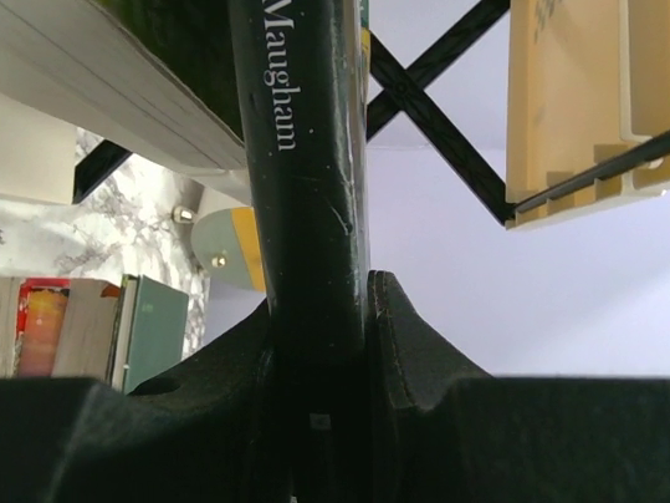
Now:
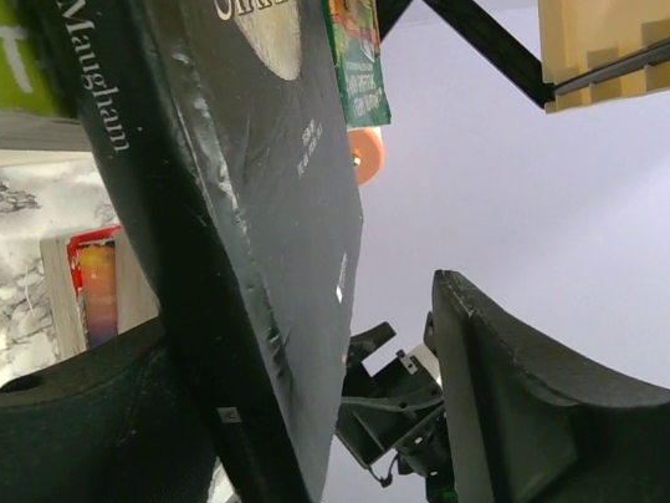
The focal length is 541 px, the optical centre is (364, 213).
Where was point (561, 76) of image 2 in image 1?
[522, 196]
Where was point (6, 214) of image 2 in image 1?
out of view
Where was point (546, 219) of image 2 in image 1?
[495, 349]
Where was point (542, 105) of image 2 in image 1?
[503, 222]
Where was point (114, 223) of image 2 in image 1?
[70, 277]
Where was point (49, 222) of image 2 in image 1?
[7, 259]
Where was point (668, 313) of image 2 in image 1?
hidden
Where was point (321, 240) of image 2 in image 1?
hidden
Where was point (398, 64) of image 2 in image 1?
[371, 181]
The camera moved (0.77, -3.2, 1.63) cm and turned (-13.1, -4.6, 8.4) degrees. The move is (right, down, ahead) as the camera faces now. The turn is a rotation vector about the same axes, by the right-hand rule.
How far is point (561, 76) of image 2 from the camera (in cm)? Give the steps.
Match in image 1: (522, 196)
Lens distortion: small
With the camera's turn undone = (522, 196) rotated by (13.1, 4.6, -8.4) degrees = (564, 39)
Parallax in y = 39 - 76 = -37 px
Pixels from centre = 39 - 213 = -174 px
Depth = (focal length * move down - pixels from centre * move ahead) / parallax = (541 * (-3.2) - (-174) * 1.63) / (-37) = (-1731.2 - (-283.62)) / (-37) = -1447.58 / (-37) = 39.1 cm
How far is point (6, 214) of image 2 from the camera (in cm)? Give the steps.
Match in image 1: out of view, so can't triangulate
Depth ≈ 40.2 cm
